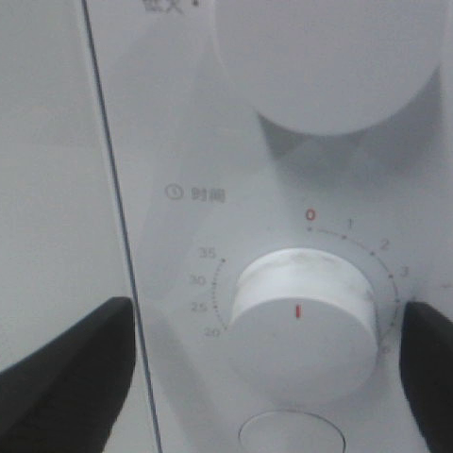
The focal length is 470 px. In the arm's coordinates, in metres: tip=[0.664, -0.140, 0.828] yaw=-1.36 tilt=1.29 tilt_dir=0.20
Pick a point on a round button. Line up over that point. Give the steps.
Round button: pixel (293, 436)
Where the gripper would land: (275, 333)
Error right in the image: about 0.008 m
Error up in the image: about 0.001 m
Image right, in the arm's axes = (cos(yaw), sin(yaw)) = (cos(-1.36), sin(-1.36)) = (0.209, -0.978)
Image up, in the arm's axes = (-sin(yaw), cos(yaw)) = (0.978, 0.209)
Move = error right * image right + error up * image up = 0.008 * (0.209, -0.978) + 0.001 * (0.978, 0.209) = (0.003, -0.008) m
Target = tip + move = (0.664, -0.140) + (0.003, -0.008) = (0.667, -0.148) m
Distance to move = sqrt(0.003^2 + (-0.008)^2) = 0.009 m
Lined up already (within 0.02 m)? 0.009 < 0.02, so yes
